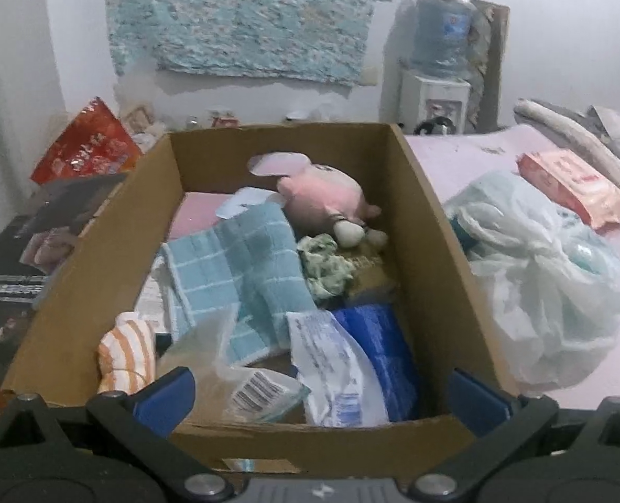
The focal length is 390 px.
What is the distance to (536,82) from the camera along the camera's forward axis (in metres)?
1.787

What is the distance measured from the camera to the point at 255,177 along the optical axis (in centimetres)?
48.6

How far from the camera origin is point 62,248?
53.8cm

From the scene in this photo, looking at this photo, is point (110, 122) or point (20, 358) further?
point (110, 122)

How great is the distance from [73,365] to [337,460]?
19.4cm

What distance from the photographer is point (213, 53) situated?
160.5 cm

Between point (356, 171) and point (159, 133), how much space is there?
1.467m

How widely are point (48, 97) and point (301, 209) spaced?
1.282m

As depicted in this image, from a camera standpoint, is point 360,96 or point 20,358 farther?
point 360,96

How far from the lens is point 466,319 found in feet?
0.700

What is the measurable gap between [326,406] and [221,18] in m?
1.772

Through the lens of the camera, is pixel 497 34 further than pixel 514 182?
Yes

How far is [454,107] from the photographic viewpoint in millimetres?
1683

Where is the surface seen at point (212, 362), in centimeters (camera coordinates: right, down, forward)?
(-6.5, 7.3, 24.5)

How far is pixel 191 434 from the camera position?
0.166 metres

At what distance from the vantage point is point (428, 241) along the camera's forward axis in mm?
290

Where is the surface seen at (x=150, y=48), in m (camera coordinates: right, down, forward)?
(-0.745, -0.954, 1.541)

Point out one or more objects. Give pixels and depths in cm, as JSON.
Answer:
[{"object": "dark printed carton", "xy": [14, 263], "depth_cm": 51.4}, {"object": "green patterned cloth", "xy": [326, 263], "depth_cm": 34.2}, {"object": "light blue checked towel", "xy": [234, 279], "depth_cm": 35.0}, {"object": "red bag", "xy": [93, 143], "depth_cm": 126.2}, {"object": "pink plush toy", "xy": [323, 195], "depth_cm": 39.3}, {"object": "cardboard box", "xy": [444, 247], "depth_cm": 25.7}]
